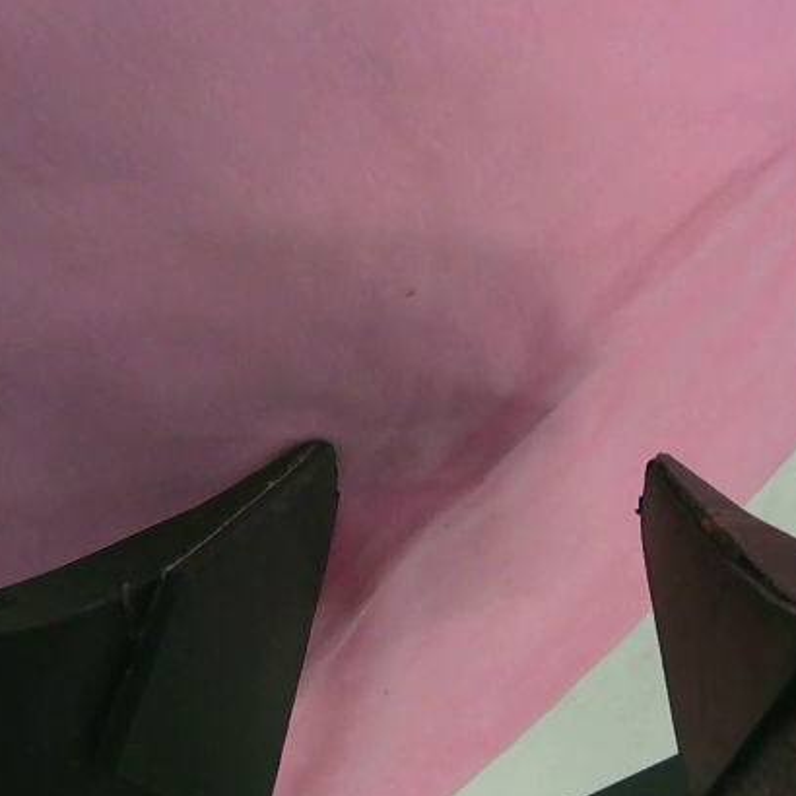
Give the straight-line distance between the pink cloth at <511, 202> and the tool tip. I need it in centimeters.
5.2 cm
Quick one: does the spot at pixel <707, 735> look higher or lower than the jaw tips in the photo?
lower
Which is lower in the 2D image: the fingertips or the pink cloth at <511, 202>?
the fingertips
